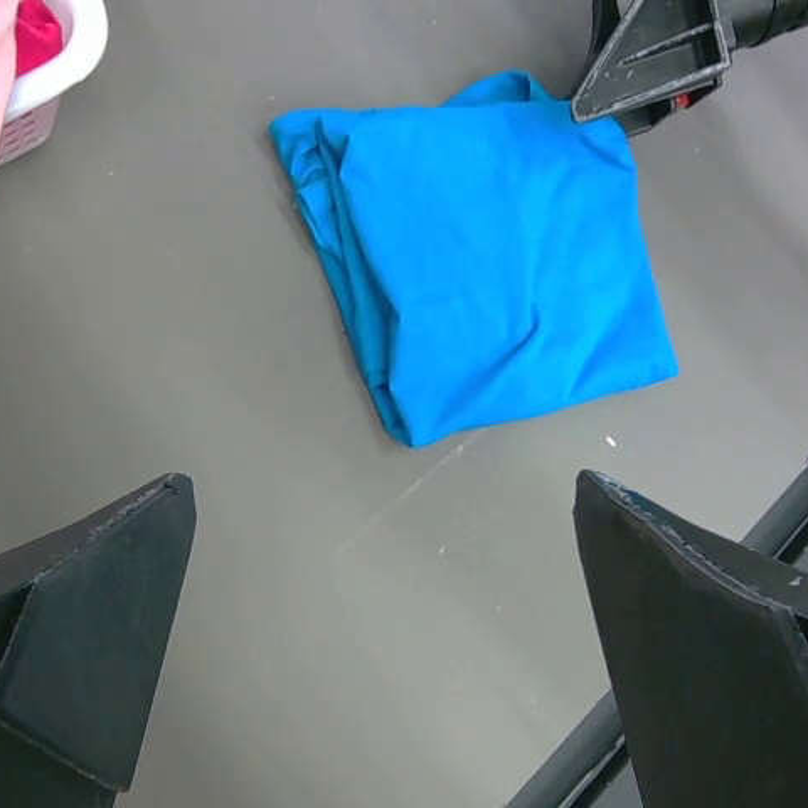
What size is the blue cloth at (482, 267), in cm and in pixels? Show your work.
Physical span ≈ 20.2 cm
Edges: (441, 107), (522, 418)
Apparent span = √((522 − 441)² + (418 − 107)²) = 321 px
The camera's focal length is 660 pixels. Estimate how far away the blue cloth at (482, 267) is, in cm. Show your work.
Distance from the camera = focal length × physical span / apparent span = 660 × 20.2 / 321 = 41.5 cm
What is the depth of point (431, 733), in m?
0.390
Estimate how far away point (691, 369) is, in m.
0.476
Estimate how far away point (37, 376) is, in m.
0.360
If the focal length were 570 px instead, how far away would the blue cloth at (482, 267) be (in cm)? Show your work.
Distance from the camera = focal length × physical span / apparent span = 570 × 20.2 / 321 = 35.9 cm
